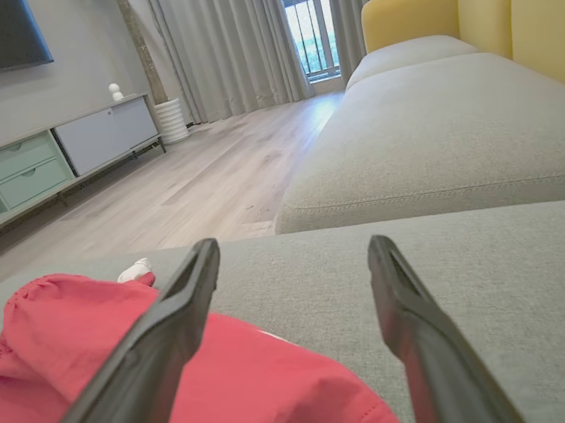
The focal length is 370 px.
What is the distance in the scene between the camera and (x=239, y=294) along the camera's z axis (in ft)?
1.03

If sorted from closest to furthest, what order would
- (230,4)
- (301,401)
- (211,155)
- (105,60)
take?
(301,401), (211,155), (105,60), (230,4)

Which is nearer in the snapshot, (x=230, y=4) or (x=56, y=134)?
(x=56, y=134)

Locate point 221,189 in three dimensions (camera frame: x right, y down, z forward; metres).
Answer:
(-0.302, -0.110, 1.853)

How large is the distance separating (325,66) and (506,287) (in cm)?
378.7

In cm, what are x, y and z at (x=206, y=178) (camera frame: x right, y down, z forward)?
(-42.9, -18.9, 211.1)

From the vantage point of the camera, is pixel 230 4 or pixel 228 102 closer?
pixel 230 4

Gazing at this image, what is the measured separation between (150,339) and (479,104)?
76.9 cm

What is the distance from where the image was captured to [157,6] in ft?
12.12

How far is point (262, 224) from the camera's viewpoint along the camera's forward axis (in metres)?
1.34

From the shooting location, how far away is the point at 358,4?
3.22m

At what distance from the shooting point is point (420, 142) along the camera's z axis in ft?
1.94

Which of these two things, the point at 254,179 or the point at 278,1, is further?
the point at 278,1

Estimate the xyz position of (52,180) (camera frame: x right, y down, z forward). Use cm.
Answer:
(-134.2, -18.1, 215.6)

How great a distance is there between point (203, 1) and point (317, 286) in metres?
3.96

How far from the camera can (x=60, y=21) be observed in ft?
8.99

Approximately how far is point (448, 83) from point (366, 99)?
0.22 meters

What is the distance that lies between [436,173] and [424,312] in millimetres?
483

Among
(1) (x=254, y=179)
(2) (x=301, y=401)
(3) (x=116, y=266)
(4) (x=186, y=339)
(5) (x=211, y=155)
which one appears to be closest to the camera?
(4) (x=186, y=339)

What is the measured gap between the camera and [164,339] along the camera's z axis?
0.07 metres

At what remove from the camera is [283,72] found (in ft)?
12.06

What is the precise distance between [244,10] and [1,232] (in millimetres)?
2761

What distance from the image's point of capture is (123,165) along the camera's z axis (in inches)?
122.40
